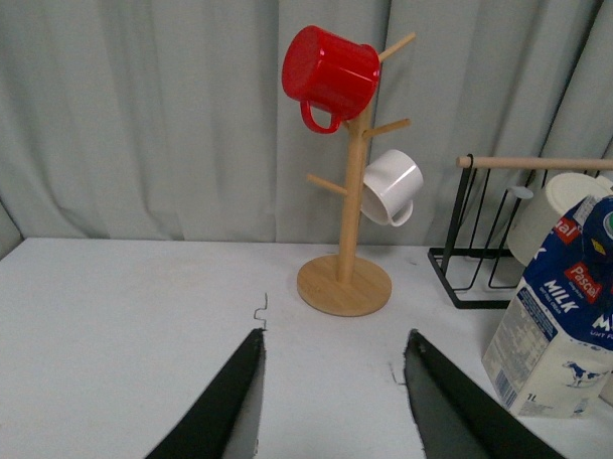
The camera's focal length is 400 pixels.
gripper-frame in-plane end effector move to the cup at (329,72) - 3 centimeters right; 3 centimeters up
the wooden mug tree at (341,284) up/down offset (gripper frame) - 23 centimeters down
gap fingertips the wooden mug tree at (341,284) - 43 centimeters
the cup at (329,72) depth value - 35 centimeters
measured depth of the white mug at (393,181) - 46 centimeters
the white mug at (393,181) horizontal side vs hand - right
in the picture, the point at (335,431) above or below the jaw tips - below
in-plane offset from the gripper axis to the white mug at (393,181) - 11 centimeters right; 10 centimeters down
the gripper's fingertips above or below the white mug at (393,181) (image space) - below
